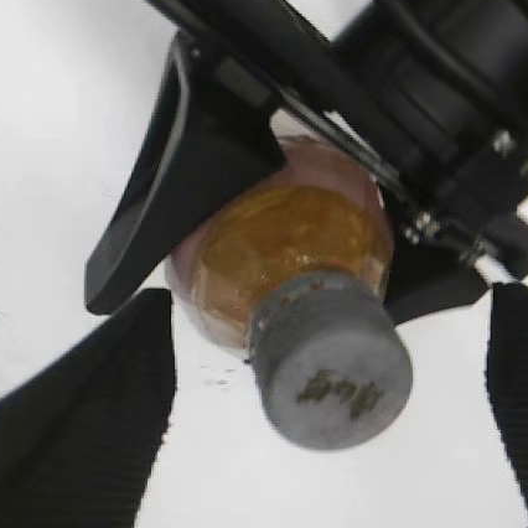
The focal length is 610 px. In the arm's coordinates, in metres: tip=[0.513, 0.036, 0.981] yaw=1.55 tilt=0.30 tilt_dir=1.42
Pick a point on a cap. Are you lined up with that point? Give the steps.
Cap: pixel (330, 377)
Where the gripper would land: (336, 335)
Error right in the picture ~ -0.005 m
Error up in the picture ~ 0.002 m
Picture right, in the arm's axes = (cos(yaw), sin(yaw)) = (cos(1.55), sin(1.55)) = (0.021, 1.000)
Picture up, in the arm's axes = (-sin(yaw), cos(yaw)) = (-1.000, 0.021)
Move = error right * picture right + error up * picture up = -0.005 * (0.021, 1.000) + 0.002 * (-1.000, 0.021) = (-0.002, -0.005) m
New position = tip + move = (0.513, 0.036) + (-0.002, -0.005) = (0.511, 0.031) m
Distance to move = sqrt((-0.002)**2 + (-0.005)**2) = 0.005 m
Lined up (within 0.02 m)? 0.005 < 0.02, so yes
